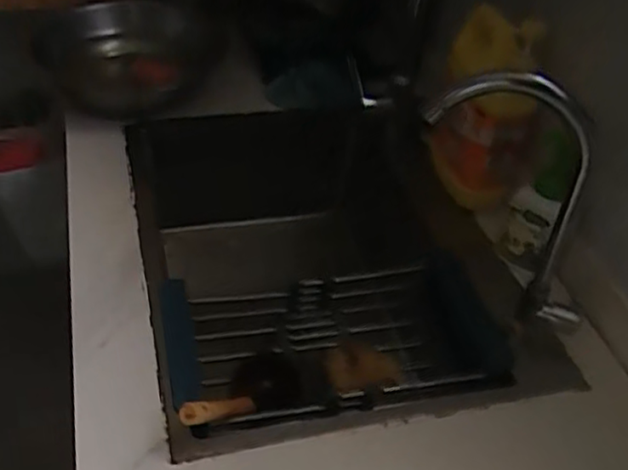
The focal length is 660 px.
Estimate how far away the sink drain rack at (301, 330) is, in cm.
77.4
